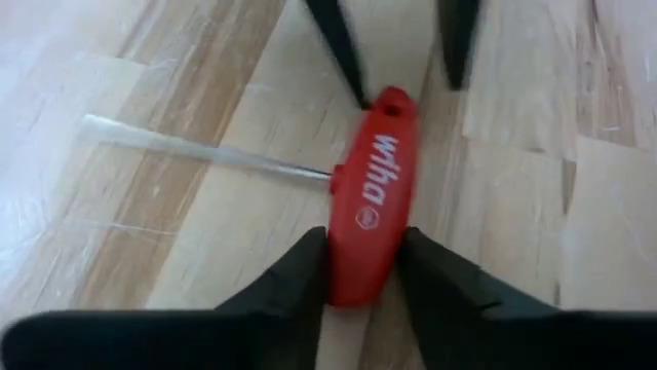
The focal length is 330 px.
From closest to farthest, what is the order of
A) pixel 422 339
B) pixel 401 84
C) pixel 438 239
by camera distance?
pixel 422 339
pixel 438 239
pixel 401 84

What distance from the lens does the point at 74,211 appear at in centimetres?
10.9

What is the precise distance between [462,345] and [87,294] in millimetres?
106

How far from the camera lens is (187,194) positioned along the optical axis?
0.367ft

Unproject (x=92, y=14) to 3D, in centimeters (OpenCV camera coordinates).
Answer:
(-10.2, -7.3, 13.9)

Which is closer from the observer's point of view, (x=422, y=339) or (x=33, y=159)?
(x=422, y=339)

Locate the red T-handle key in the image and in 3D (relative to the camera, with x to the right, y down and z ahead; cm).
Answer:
(372, 195), at (1.2, 0.3, 9.7)

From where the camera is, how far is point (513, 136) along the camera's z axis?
0.121 metres

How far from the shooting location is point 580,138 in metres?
0.121

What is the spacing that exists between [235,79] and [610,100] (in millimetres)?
145

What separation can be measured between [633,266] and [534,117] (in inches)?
2.30

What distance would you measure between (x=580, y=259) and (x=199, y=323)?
0.118 metres

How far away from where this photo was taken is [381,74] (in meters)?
0.130

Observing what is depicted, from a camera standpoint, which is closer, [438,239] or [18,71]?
[438,239]

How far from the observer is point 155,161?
0.116m

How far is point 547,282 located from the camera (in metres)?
0.103

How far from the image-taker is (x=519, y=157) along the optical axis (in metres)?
0.118

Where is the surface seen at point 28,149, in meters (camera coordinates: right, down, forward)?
(-0.108, -0.013, 0.117)
